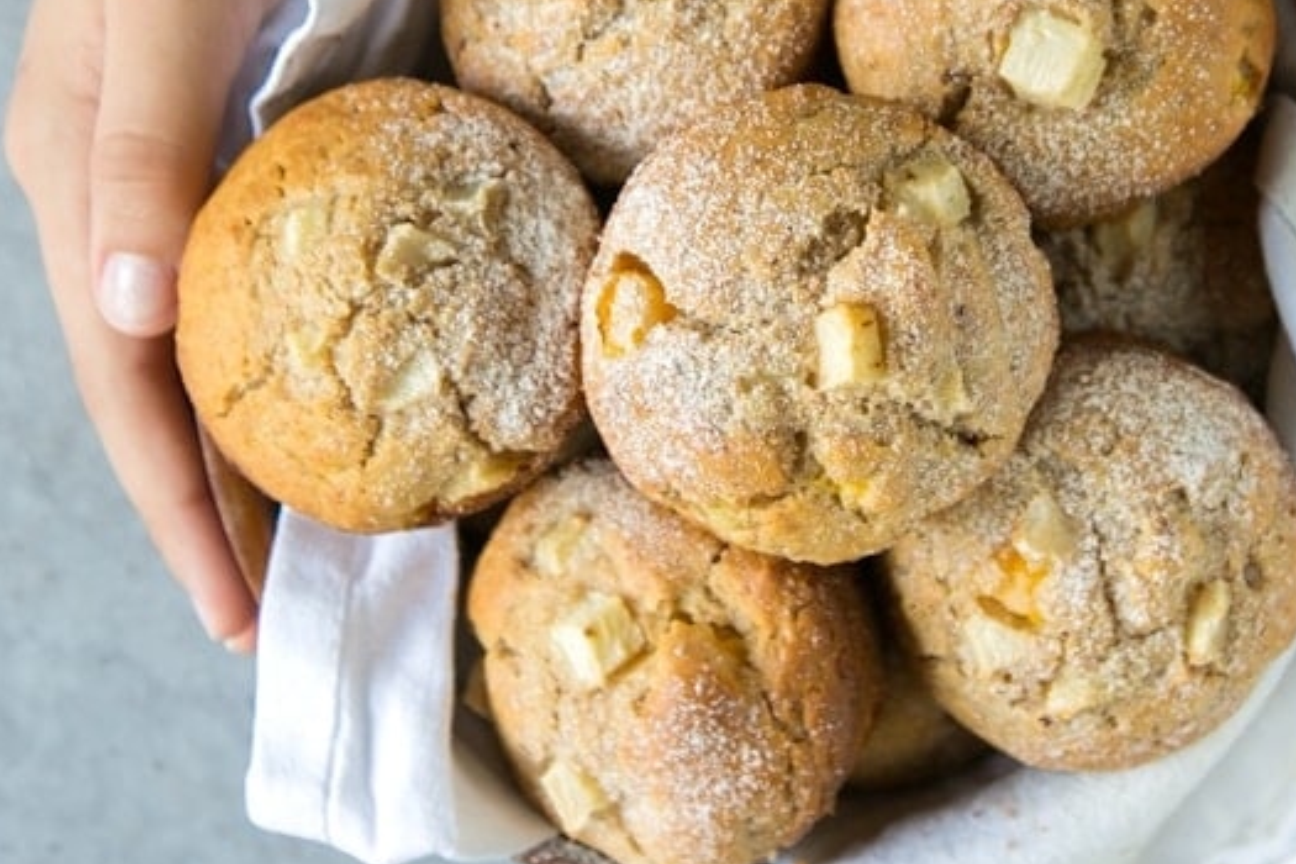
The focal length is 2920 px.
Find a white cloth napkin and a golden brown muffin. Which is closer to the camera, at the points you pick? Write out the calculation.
White cloth napkin: pixel (991, 823), depth: about 50.7 cm
Golden brown muffin: pixel (815, 322), depth: about 44.2 cm
Compare the depths: 44.2 < 50.7
Answer: golden brown muffin
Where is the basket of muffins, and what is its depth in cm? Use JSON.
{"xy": [791, 292], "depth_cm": 44.2}
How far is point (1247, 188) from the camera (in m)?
0.508
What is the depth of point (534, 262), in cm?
46.7
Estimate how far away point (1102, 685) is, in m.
0.471
